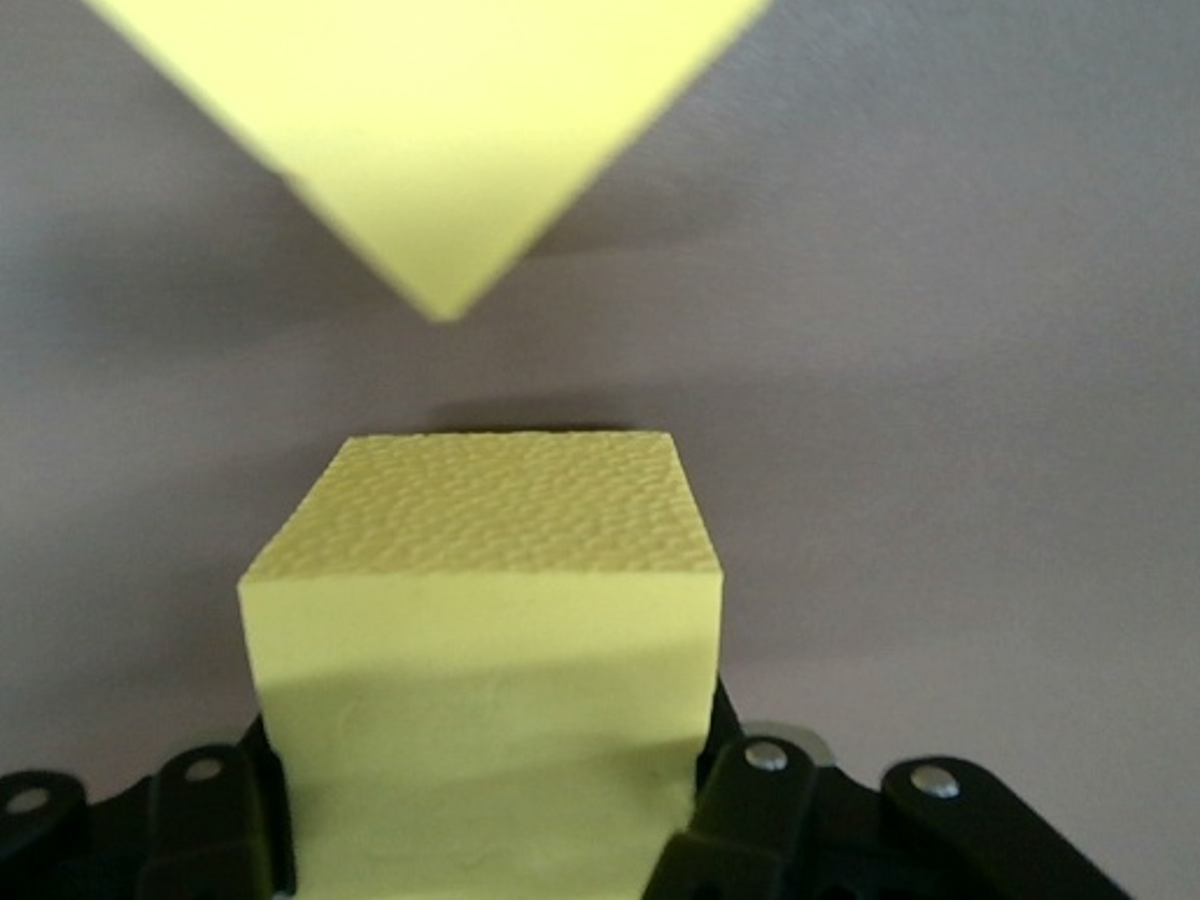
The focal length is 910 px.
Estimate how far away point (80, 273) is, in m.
0.176
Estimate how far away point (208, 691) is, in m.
0.197
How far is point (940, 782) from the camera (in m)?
0.104
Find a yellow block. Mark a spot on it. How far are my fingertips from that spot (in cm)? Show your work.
Where the fingertips would meet: at (507, 672), depth ≈ 16.4 cm
Yellow block: at (481, 609), depth ≈ 11.3 cm
Forward = object depth − fingertip depth = 11.3 − 16.4 = -5.1 cm
Right of the fingertips ≈ 0.0 cm
Down from the fingertips ≈ -2.6 cm
Total distance = √(forward² + right² + down²) = √((-5.1)² + 0.0² + (-2.6)²) = 5.7 cm
